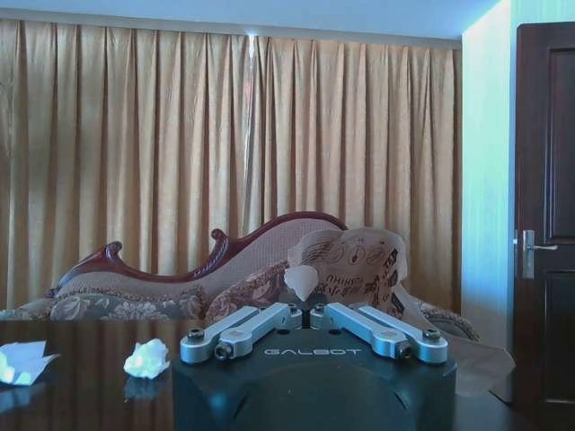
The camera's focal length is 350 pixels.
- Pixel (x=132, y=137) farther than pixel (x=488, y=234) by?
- In this image, pixel (x=132, y=137) is behind pixel (x=488, y=234) by roughly 0.46m.
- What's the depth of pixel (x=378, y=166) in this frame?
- The distance from the camera to pixel (x=378, y=166) is 2.62m.
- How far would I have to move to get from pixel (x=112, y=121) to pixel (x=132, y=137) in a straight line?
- Pixel (x=112, y=121) and pixel (x=132, y=137) sit about 0.17m from each other.
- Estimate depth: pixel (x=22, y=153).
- Seen from the camera, pixel (x=22, y=153) lies at a depth of 2.35m.
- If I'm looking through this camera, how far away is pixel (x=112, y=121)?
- From the viewpoint of this photo, pixel (x=112, y=121) is 2.42m away.
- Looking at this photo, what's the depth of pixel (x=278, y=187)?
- Looking through the camera, pixel (x=278, y=187) is about 2.56m away.
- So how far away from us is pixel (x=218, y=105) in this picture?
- From the look of it, pixel (x=218, y=105) is 2.49m from the camera.
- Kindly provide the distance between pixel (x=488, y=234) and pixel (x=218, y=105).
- A string stretched from pixel (x=488, y=234) to pixel (x=218, y=105) would measure 1.92m.
